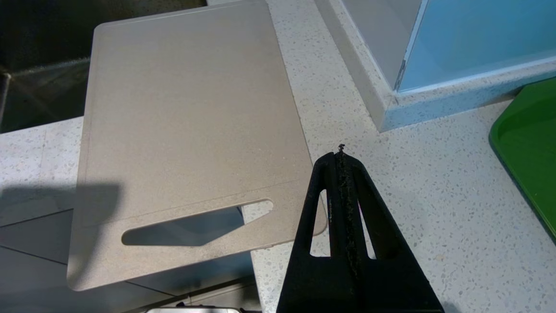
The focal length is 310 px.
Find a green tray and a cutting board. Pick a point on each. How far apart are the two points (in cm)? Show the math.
Green tray: pixel (551, 137), depth: about 36.8 cm
Cutting board: pixel (195, 147), depth: about 36.2 cm
Offset in the image plane: about 42.2 cm
Depth offset = 36.8 - 36.2 = 0.6 cm
Total distance = sqrt(offset in the image plane^2 + depth offset^2) = sqrt(42.2^2 + 0.6^2) = 42.2 cm
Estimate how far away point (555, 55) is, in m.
0.358
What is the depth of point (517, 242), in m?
0.310
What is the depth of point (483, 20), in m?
0.277
